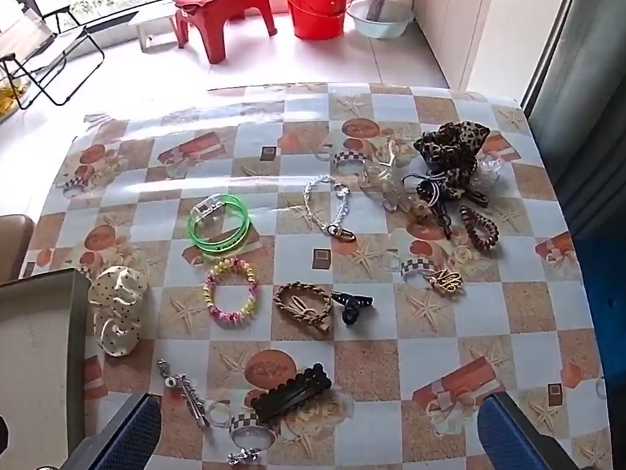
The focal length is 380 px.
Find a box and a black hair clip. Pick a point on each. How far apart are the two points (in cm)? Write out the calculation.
Box: pixel (30, 323), depth ≈ 39.3 cm
Black hair clip: pixel (312, 380), depth ≈ 36.0 cm
Gap in the image plane ≈ 38.1 cm
Depth gap = 39.3 − 36.0 = 3.3 cm
Distance = √(gap in the image plane² + depth gap²) = √(38.1² + 3.3²) = 38.2 cm
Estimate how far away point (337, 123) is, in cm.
49.9
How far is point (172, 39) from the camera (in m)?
1.62
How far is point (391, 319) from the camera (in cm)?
39.2
